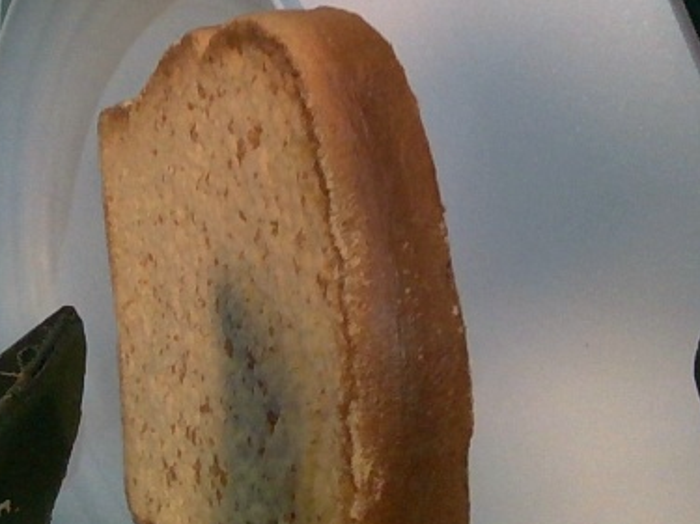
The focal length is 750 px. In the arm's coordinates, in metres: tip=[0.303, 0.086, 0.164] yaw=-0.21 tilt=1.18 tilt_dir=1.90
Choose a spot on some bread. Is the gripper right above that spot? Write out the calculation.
Bread: at (275, 312)
Where the gripper would land: (386, 338)
Error right in the picture ≈ -0.021 m
Error up in the picture ≈ 0.006 m
Picture right, in the arm's axes = (cos(yaw), sin(yaw)) = (cos(-0.21), sin(-0.21)) = (0.978, -0.208)
Picture up, in the arm's axes = (-sin(yaw), cos(yaw)) = (0.208, 0.978)
Move = error right × picture right + error up × picture up = -0.021 × (0.978, -0.208) + 0.006 × (0.208, 0.978) = (-0.019, 0.010) m
Goal = tip + move = (0.303, 0.086) + (-0.019, 0.010) = (0.284, 0.096) m
Distance to move = √((-0.019)² + 0.010²) = 0.021 m
Lined up (within 0.02 m)? 0.021 ≥ 0.02, so no
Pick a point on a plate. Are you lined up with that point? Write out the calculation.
Plate: at (58, 127)
Where the gripper would land: (386, 338)
Error right in the picture ≈ -0.179 m
Error up in the picture ≈ 0.099 m
Picture right, in the arm's axes = (cos(yaw), sin(yaw)) = (cos(-0.21), sin(-0.21)) = (0.978, -0.208)
Picture up, in the arm's axes = (-sin(yaw), cos(yaw)) = (0.208, 0.978)
Move = error right × picture right + error up × picture up = -0.179 × (0.978, -0.208) + 0.099 × (0.208, 0.978) = (-0.154, 0.134) m
Goal = tip + move = (0.303, 0.086) + (-0.154, 0.134) = (0.149, 0.220) m
Distance to move = √((-0.154)² + 0.134²) = 0.204 m
Lined up (within 0.02 m)? 0.204 ≥ 0.02, so no
